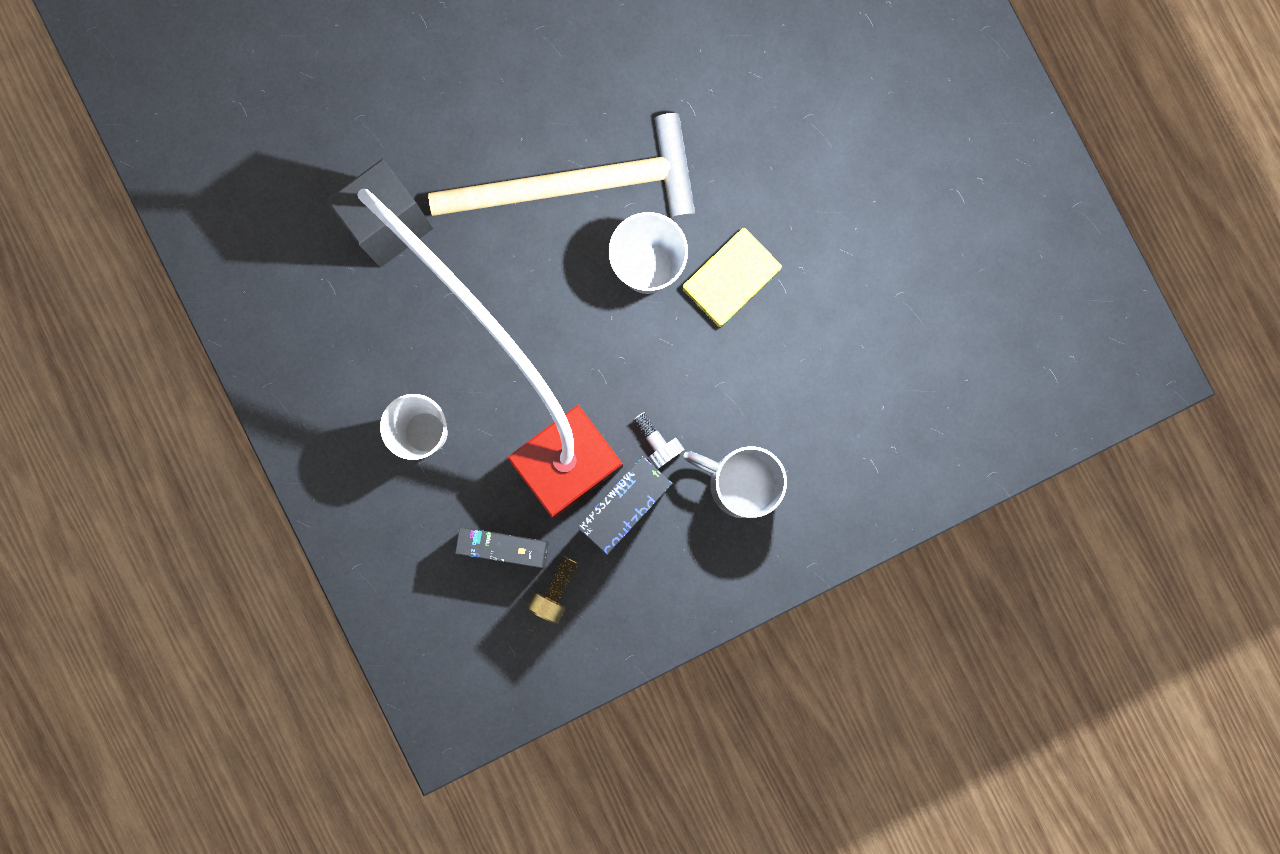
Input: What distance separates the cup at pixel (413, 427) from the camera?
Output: 6.0 ft
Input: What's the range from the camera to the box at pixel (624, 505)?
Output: 5.4 ft
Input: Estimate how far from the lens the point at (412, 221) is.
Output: 5.7 ft
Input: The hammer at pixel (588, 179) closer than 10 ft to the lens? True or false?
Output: true
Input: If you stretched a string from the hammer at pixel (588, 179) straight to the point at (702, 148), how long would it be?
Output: 0.4 ft
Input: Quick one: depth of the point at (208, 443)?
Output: 8.5 ft
